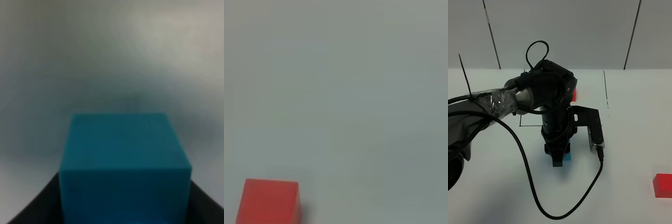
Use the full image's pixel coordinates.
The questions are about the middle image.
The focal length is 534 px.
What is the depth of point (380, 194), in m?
0.393
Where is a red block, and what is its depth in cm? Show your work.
Pixel: (269, 215)
Edge pixels: (237, 213), (300, 218)
Span in the image = sqrt((300 - 237)**2 + (218 - 213)**2) = 63 px
Physical span ~ 4.2 cm
Depth = focal length * physical span / span in the image = 534 * 4.2 / 63 = 35.6 cm
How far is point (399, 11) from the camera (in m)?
0.541
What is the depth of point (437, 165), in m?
0.411
